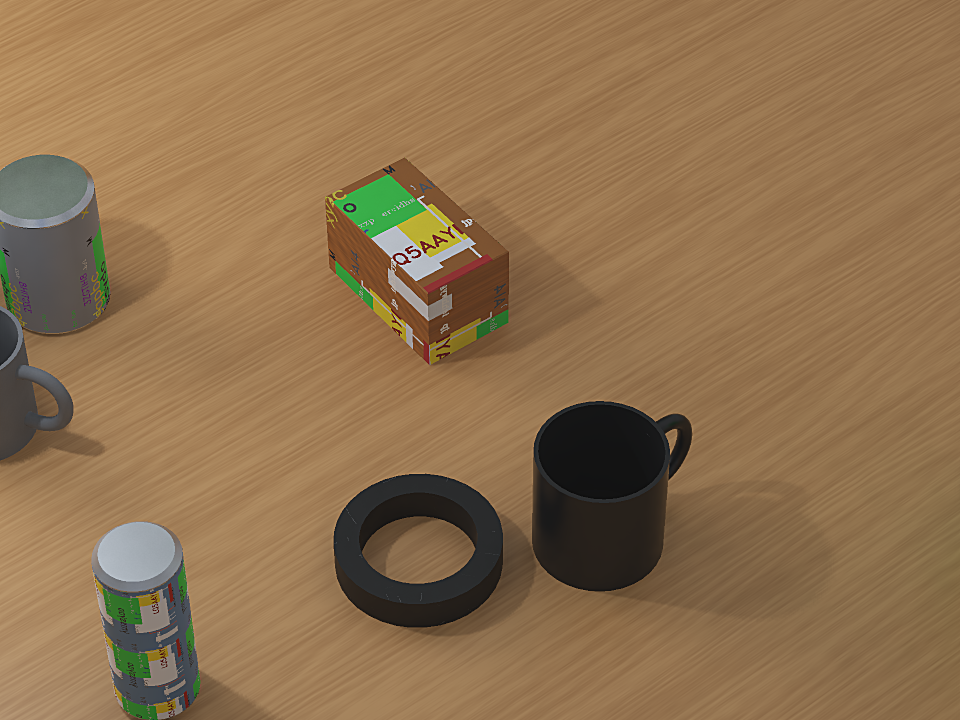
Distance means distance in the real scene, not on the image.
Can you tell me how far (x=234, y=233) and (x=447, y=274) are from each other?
0.209 metres

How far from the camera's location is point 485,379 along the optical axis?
5.760 ft

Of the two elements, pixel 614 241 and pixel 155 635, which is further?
pixel 614 241

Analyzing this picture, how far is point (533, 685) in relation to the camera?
1574mm

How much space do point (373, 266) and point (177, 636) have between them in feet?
1.191

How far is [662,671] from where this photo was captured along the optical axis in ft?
5.189

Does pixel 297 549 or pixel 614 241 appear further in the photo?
pixel 614 241

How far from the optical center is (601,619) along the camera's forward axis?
1.610 m

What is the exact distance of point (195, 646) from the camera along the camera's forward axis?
5.067ft

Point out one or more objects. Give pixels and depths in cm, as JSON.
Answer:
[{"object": "box", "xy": [418, 260], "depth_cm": 173.6}]

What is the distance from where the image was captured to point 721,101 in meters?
1.960

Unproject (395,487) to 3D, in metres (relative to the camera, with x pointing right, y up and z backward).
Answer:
(-0.055, -0.083, -1.656)

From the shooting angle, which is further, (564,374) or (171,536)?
(564,374)

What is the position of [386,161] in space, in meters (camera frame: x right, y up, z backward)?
(-0.071, 0.150, -1.913)

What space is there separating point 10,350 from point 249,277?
0.195 metres

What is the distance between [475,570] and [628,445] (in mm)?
130

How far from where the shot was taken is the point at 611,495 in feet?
5.501

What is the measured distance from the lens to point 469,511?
1.641 metres
